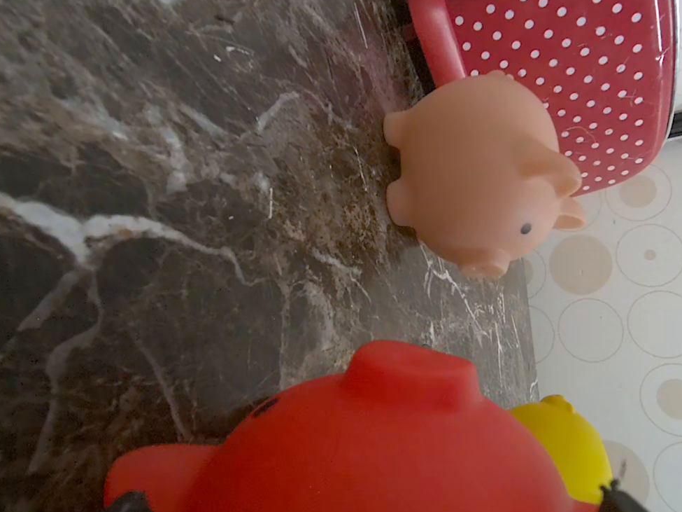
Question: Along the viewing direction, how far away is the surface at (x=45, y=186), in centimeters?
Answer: 11.5 cm

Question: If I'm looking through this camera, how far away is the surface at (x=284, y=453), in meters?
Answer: 0.099 m

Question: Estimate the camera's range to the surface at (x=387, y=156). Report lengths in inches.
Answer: 12.2 in

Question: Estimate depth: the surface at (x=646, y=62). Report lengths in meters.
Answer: 0.351 m

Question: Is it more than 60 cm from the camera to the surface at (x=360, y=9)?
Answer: no

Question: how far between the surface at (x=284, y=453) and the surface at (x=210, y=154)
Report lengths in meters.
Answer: 0.102 m

